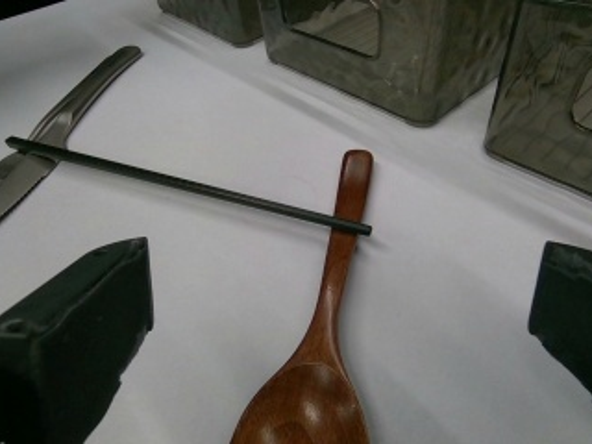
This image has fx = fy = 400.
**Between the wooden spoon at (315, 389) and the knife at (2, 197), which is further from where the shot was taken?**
The knife.

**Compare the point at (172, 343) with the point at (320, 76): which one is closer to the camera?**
The point at (172, 343).

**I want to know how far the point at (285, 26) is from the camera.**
Approximately 26.6 centimetres.

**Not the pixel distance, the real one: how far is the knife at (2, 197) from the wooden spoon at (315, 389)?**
Approximately 21.1 centimetres.

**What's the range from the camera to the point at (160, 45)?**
Approximately 35.7 centimetres.

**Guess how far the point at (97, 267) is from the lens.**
Approximately 7.0 centimetres.

